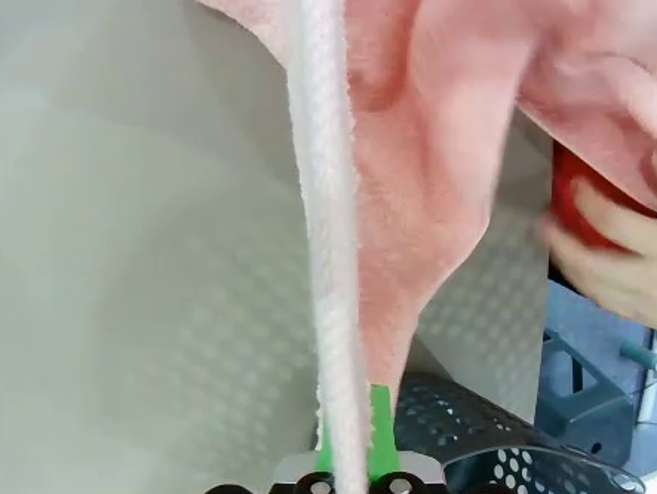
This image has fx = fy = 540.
The range from the camera to pixel (x=68, y=334) is 0.436 m.
Pixel (x=235, y=36) is at a depth of 0.427 m.
Pixel (x=208, y=63) appears at a camera distance of 0.427 m.
The photo places pixel (x=28, y=184) at a depth of 0.409 m.
Pixel (x=5, y=147) sits 0.399 m from the camera.
The photo places pixel (x=154, y=292) at a depth of 0.448 m.
In camera coordinates, pixel (x=43, y=383) has a depth of 0.437 m.
